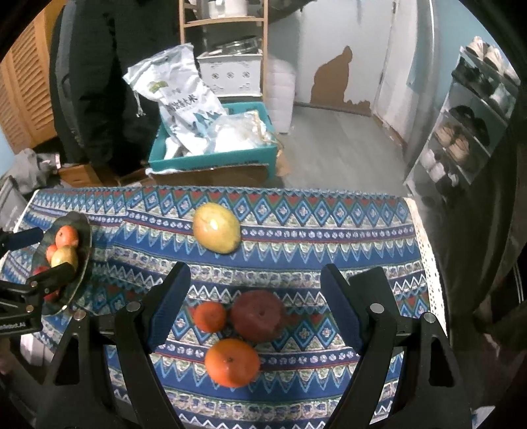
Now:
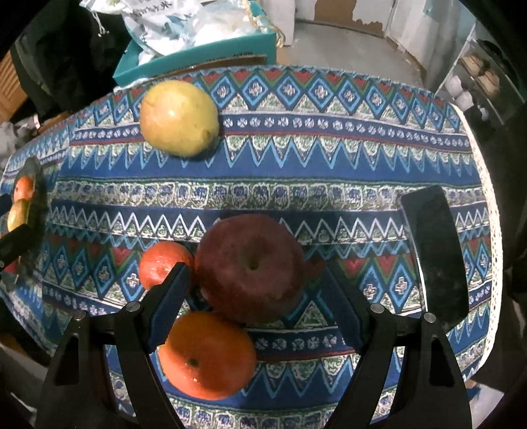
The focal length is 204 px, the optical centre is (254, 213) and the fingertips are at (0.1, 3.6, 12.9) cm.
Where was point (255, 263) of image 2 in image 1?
[263, 312]
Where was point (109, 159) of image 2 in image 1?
[161, 242]
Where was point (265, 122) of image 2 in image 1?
[267, 233]
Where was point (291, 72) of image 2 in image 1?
[286, 196]
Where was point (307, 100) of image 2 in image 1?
[293, 218]
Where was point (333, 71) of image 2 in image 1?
[313, 193]
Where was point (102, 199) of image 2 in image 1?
[157, 269]
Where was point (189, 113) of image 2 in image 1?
[227, 231]
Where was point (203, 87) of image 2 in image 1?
[228, 203]
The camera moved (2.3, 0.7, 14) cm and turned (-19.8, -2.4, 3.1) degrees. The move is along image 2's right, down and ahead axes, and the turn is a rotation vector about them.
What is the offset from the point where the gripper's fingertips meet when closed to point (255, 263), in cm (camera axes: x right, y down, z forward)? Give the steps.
Same point in image 1: (263, 312)
Lens distortion: too large to triangulate
Depth ~ 10.5 cm
Right of the camera = (x - centre x) * depth / focal length = (255 - 254) * 10.5 / 204 = 0.1 cm
Down from the camera = (y - centre y) * depth / focal length = (263 - 213) * 10.5 / 204 = 2.6 cm
Offset = (right, down, depth) - fingertips = (0.1, 2.6, 10.5) - (0.1, 3.6, 12.9) = (0.0, -1.0, -2.4) cm
Between the fingers? maybe
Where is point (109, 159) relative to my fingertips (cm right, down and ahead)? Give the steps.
Same point in image 1: (161, 242)
Lens distortion: too large to triangulate
Depth ~ 18.9 cm
Right of the camera ~ -17.1 cm
Down from the camera ~ -6.3 cm
Offset = (right, down, depth) - fingertips = (-17.1, -6.3, 18.9) - (0.1, 3.6, 12.9) = (-17.2, -9.9, 6.0) cm
Between the fingers? no
